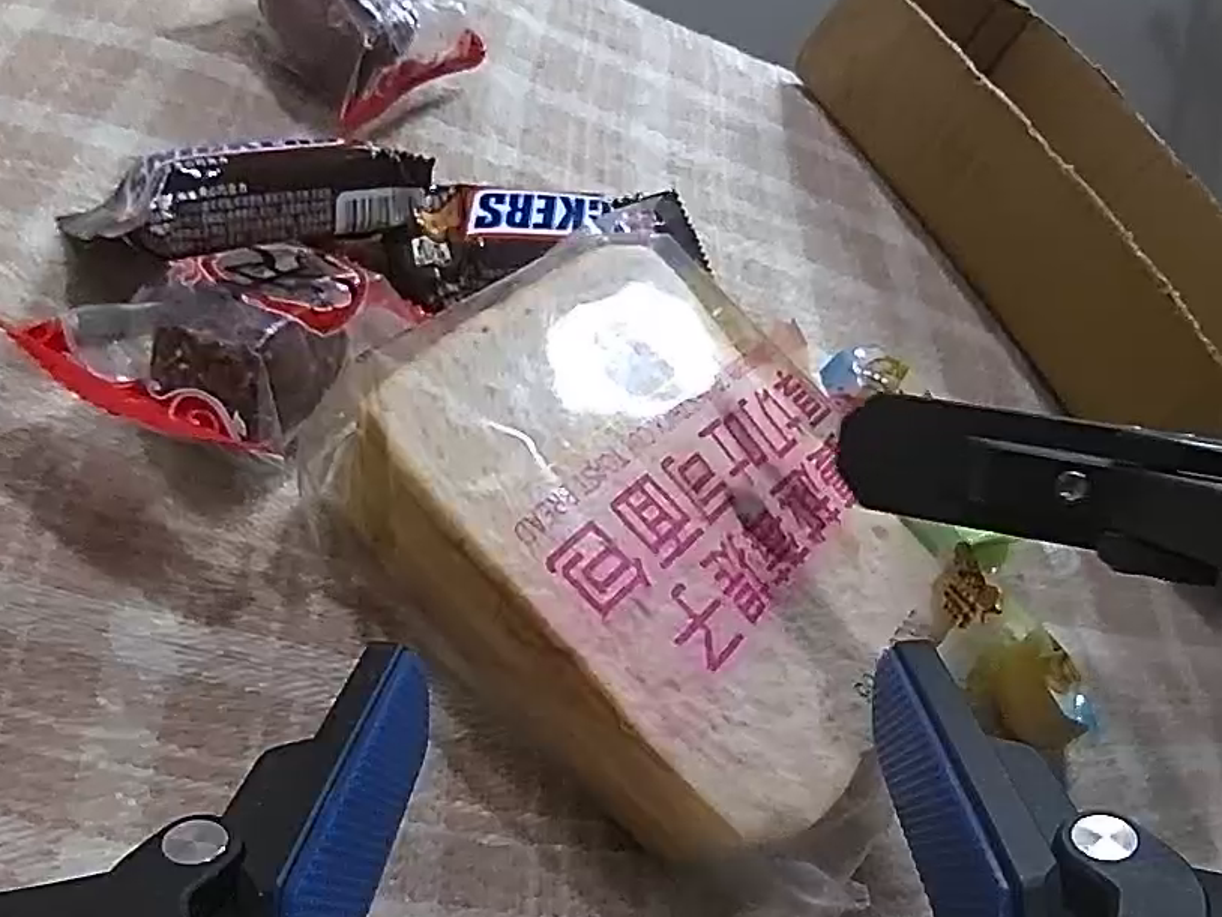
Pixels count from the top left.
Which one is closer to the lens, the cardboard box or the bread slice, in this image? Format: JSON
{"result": "bread slice"}
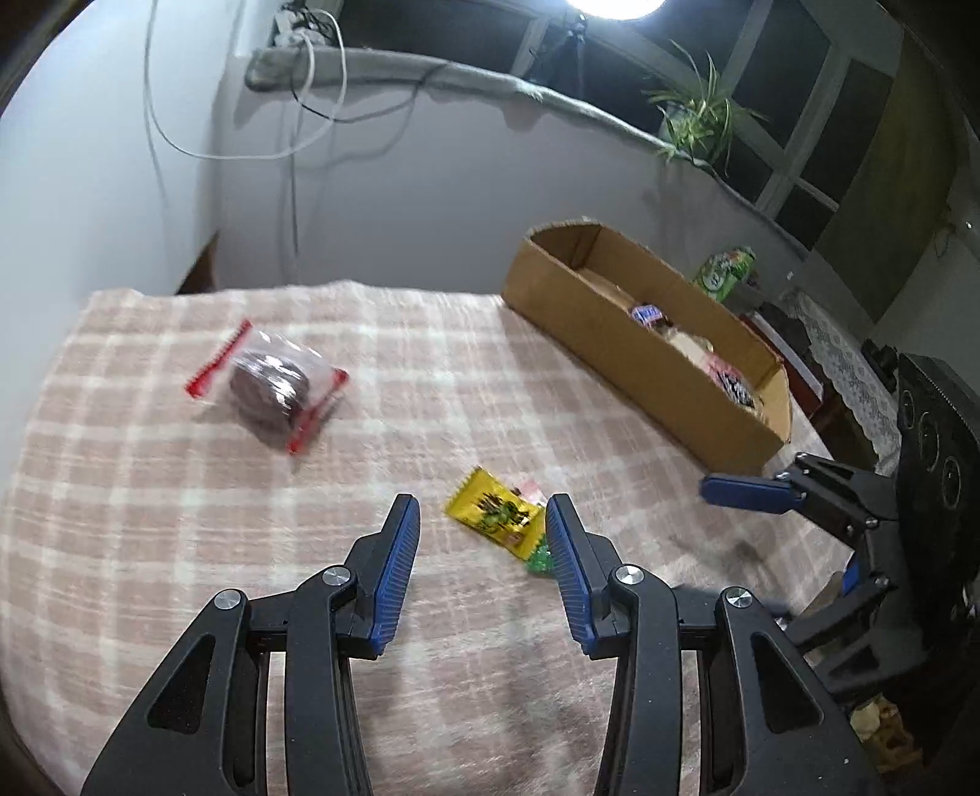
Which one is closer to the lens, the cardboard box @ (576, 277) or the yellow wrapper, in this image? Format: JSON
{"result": "yellow wrapper"}
